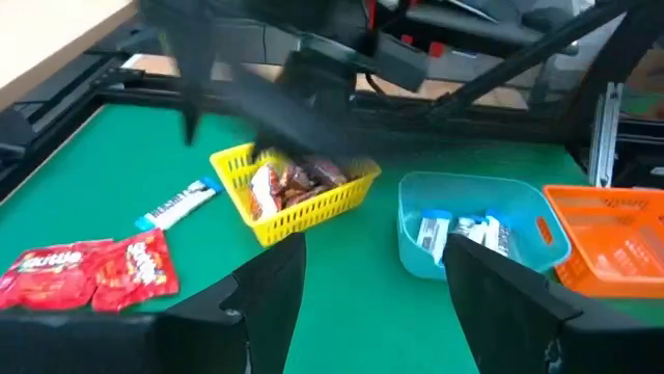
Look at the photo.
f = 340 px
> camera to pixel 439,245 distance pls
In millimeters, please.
~335 mm
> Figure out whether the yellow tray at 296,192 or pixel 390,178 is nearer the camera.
the yellow tray at 296,192
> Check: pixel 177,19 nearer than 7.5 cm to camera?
no
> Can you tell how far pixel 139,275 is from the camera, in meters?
~0.302 m
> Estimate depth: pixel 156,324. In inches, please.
~1.4 in
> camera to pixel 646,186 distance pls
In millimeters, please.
~530 mm
